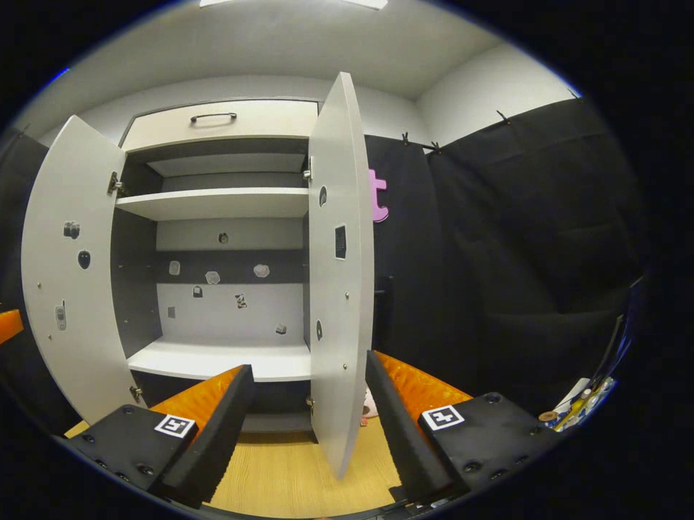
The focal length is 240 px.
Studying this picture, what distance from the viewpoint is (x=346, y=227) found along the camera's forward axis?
0.249 m

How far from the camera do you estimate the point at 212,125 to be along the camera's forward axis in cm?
36.7

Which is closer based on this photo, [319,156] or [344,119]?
[344,119]

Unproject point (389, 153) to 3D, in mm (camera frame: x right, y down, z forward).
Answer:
(229, -588, 1019)

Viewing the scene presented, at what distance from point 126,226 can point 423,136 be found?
6.544ft

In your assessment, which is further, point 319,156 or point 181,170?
point 181,170

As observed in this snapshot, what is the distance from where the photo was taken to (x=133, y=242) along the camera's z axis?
406 mm

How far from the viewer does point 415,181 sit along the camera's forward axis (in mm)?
1050

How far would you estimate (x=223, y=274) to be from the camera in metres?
0.638

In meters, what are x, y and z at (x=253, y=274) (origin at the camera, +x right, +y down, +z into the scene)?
(-0.289, 0.050, 0.674)

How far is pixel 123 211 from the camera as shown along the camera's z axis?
34.5 cm

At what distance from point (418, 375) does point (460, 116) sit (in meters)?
1.918

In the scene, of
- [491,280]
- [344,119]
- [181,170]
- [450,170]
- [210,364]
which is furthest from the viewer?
[450,170]

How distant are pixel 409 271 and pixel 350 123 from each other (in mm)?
846

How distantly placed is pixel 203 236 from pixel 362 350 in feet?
2.083

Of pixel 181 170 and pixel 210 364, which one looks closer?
pixel 210 364

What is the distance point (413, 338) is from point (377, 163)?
3.003 feet

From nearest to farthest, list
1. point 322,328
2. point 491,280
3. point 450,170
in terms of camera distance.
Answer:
point 322,328
point 491,280
point 450,170

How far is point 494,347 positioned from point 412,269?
0.586 metres

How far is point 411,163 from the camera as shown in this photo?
3.469 ft

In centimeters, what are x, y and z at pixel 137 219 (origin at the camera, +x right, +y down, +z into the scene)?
(-55.1, -13.4, 42.2)

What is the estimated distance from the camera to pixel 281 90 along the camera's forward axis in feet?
3.742

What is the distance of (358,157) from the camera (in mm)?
220
